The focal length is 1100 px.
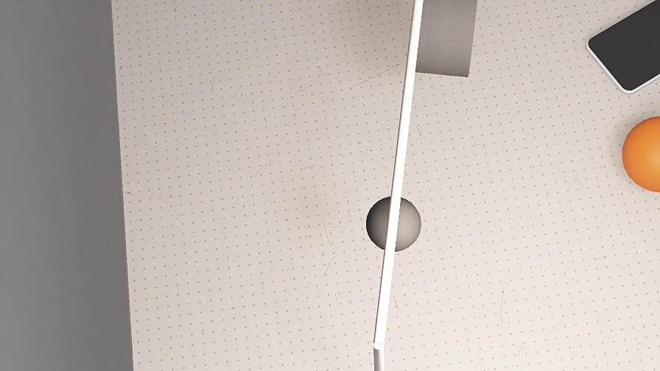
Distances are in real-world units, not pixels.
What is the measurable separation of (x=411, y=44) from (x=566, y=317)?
355 millimetres

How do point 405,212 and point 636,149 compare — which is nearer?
point 405,212

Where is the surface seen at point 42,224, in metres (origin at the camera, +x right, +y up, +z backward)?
(-0.527, -0.072, -2.020)

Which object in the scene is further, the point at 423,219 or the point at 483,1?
the point at 483,1

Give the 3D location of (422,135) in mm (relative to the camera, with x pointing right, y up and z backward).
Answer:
(96, 52, -1149)

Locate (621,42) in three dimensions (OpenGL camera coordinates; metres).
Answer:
(0.309, 0.152, -1.170)

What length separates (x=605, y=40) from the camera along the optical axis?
117.2 centimetres

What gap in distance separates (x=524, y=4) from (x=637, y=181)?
24.4cm

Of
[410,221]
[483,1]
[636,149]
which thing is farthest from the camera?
[483,1]

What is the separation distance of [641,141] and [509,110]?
0.15 m

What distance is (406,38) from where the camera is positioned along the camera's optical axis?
1.19 m

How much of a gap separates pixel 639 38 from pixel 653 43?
1.6cm

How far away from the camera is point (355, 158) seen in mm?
1142

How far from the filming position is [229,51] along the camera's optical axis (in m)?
1.20

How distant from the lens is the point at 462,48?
3.092ft

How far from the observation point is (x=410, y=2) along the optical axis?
1.21 meters

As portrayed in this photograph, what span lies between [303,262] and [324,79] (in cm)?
20.7

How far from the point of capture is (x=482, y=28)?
1194 mm

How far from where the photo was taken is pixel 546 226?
1.10 m

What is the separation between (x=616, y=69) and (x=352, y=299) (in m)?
0.37

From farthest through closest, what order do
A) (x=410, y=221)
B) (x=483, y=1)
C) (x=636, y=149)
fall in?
1. (x=483, y=1)
2. (x=636, y=149)
3. (x=410, y=221)

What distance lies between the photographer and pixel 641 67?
1158 millimetres

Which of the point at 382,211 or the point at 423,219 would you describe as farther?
the point at 423,219
